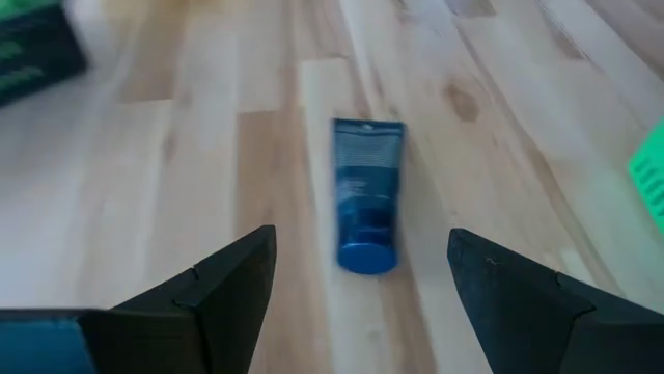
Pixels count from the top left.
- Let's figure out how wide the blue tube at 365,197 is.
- Best guess: 31 mm.
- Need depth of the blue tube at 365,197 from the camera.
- 160 mm, roughly.
